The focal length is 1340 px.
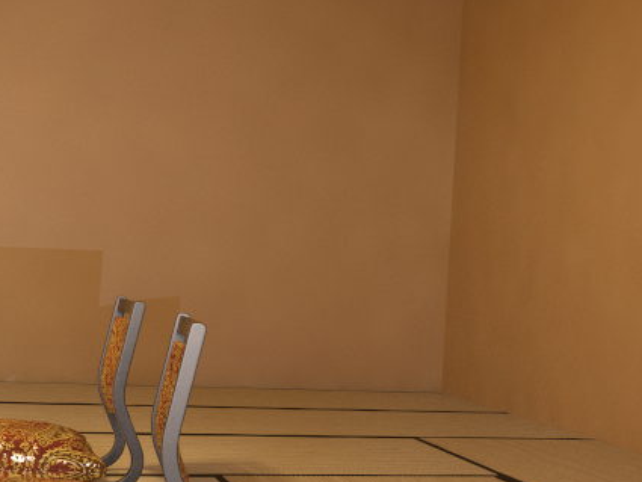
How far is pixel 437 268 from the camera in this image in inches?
296

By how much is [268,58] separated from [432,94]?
3.13 feet

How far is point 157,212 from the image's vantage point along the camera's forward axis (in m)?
7.13

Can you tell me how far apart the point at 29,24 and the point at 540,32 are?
2.59 meters

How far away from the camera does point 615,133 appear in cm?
563

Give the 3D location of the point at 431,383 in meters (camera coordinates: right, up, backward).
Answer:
(0.62, -0.80, -7.51)

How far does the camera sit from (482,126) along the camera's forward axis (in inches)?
281

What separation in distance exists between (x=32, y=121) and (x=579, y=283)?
294 cm

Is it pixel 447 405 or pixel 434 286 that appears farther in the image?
pixel 434 286

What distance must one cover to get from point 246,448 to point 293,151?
2.73 m

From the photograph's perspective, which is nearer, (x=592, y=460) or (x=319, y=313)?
(x=592, y=460)

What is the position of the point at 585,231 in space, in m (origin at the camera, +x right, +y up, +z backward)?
(1.17, 0.04, -5.85)

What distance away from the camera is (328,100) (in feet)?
24.2

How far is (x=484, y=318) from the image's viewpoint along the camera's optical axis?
6.96 m

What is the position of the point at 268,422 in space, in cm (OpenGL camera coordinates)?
(-22, -77, -572)

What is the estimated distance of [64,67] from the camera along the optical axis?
701cm

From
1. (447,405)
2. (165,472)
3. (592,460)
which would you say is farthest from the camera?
(447,405)

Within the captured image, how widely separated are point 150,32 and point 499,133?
1902 mm

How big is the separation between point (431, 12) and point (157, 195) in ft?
6.05

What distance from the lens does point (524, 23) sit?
6667 mm

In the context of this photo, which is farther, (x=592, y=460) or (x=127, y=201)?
(x=127, y=201)

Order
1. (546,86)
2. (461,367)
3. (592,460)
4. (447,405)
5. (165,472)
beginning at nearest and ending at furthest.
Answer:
(165,472) → (592,460) → (546,86) → (447,405) → (461,367)

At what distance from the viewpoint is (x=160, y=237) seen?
7131 millimetres
